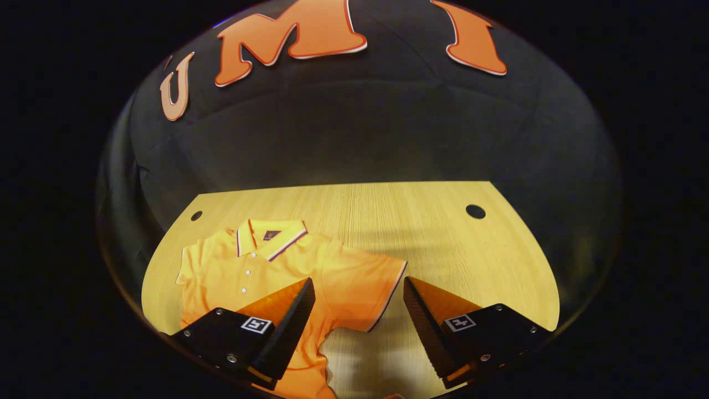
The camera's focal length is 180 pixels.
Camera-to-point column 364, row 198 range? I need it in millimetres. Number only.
437
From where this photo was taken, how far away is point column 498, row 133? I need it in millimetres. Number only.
305
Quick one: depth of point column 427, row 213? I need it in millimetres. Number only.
375
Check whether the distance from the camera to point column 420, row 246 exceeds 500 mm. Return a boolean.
False
